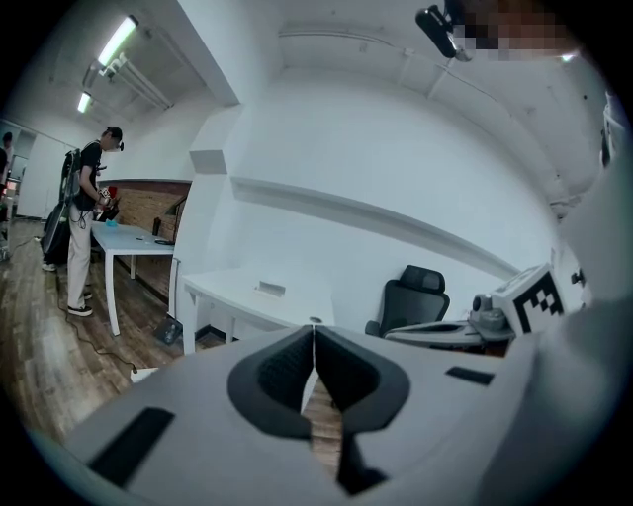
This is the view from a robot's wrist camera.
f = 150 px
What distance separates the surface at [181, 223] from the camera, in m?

In this image, the depth of the surface at [181, 223] is roughly 1.052 meters.

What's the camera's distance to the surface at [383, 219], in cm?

In this image, the depth of the surface at [383, 219] is roughly 115.2 centimeters.

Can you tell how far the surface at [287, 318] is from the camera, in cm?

Measured from the camera, the surface at [287, 318] is 59.6 centimeters away.

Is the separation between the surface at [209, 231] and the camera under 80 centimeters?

No

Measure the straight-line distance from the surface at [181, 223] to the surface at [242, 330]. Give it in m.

The surface at [242, 330] lies at a distance from the surface at [181, 223] of about 1.116 meters.

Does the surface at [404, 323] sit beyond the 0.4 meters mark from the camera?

Yes

